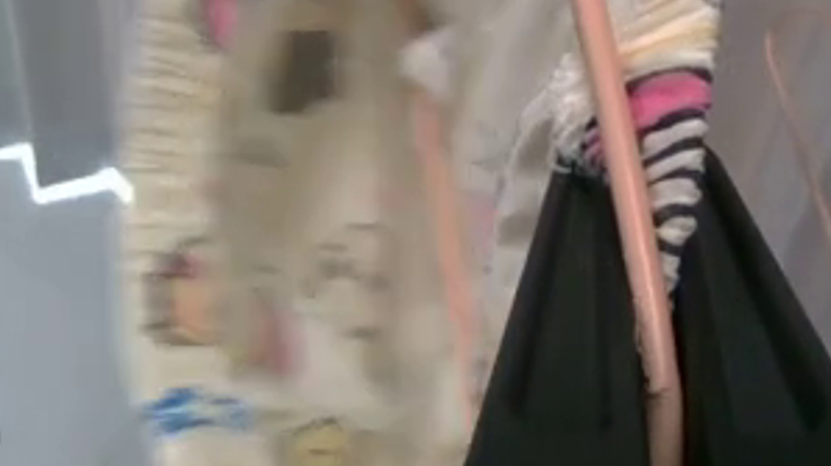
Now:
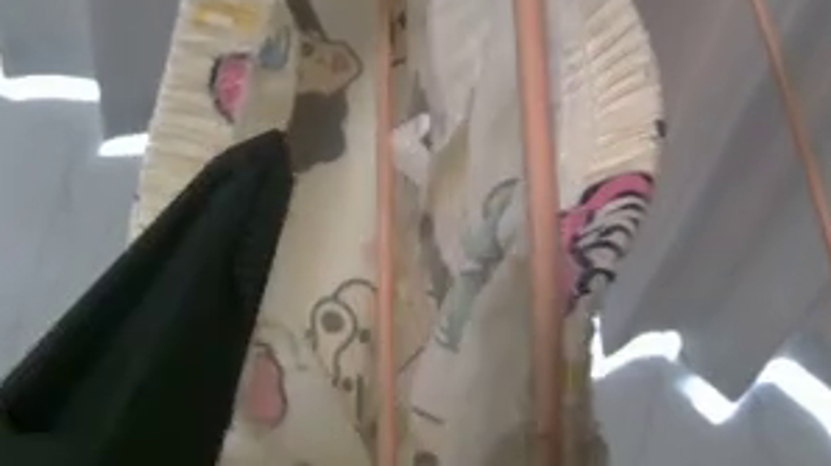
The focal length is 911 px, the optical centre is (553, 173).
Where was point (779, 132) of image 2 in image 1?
[819, 253]
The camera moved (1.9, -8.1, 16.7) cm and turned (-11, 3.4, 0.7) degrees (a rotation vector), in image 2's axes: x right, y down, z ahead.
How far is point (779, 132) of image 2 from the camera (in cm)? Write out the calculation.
In image 1: (819, 253)
Lens distortion: small
Without the rotation = (819, 253) rotated by (11, -3.4, -0.7) degrees = (761, 75)
Shift in y = 75 − 132 = -57 px
Pixels from centre = 75 − 173 = -98 px
Depth = (focal length × move down − pixels from centre × move ahead) / shift = (911 × (-8.1) − (-98) × 16.7) / (-57) = (-7379.1 − (-1636.6)) / (-57) = -5742.5 / (-57) = 100.7 cm
